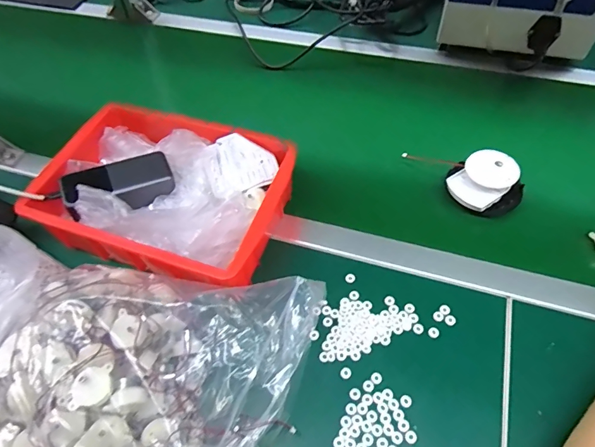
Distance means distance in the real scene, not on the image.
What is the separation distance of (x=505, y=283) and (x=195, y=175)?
40.4 centimetres

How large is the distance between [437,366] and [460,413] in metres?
0.047

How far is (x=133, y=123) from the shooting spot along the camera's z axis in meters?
0.590

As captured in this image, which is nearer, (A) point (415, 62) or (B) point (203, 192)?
(B) point (203, 192)

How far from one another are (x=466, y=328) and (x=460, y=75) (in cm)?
49.5

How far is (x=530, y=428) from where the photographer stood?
396 mm

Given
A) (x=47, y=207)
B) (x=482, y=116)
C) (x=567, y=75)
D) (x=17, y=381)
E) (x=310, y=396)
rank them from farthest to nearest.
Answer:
1. (x=482, y=116)
2. (x=567, y=75)
3. (x=47, y=207)
4. (x=310, y=396)
5. (x=17, y=381)

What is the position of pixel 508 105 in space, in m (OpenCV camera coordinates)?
(0.382, -0.214, 0.750)

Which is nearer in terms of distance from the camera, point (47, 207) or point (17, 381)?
point (17, 381)

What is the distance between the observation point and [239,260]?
418mm

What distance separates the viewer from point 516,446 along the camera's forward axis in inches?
15.26

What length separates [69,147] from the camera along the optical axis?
1.718ft

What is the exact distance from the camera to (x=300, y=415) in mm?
411

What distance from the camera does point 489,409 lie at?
40.9 centimetres

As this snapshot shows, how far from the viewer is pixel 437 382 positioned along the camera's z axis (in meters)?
0.427

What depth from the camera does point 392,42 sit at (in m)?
0.774

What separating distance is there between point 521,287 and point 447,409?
17.2 cm

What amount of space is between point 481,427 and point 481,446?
0.017 m

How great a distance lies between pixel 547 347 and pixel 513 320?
0.133 feet

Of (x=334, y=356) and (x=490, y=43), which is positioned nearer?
(x=334, y=356)

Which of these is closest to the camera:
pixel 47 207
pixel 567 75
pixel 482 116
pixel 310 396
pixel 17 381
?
pixel 17 381

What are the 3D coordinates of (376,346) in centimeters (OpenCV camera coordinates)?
(8.6, 13.4, 44.8)

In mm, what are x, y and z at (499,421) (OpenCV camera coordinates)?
(196, 193, 402)
